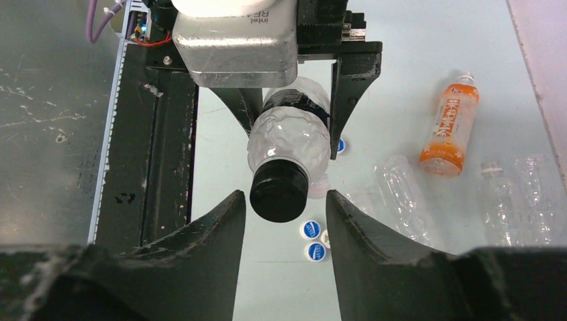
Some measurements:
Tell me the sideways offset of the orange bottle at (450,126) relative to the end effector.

Right by 28.1 cm.

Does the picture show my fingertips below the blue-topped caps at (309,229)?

No.

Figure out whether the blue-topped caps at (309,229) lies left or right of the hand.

Right.

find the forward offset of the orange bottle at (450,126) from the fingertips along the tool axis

Roughly 27.4 cm.

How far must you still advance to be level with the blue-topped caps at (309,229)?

Roughly 11.7 cm.

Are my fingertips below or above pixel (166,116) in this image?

Below.

